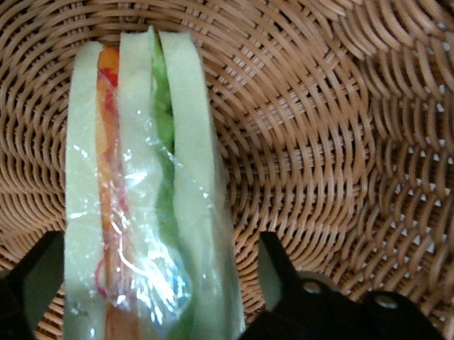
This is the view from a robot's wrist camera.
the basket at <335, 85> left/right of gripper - right
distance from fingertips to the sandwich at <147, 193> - 64 millimetres
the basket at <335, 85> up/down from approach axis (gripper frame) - up: 71 millimetres
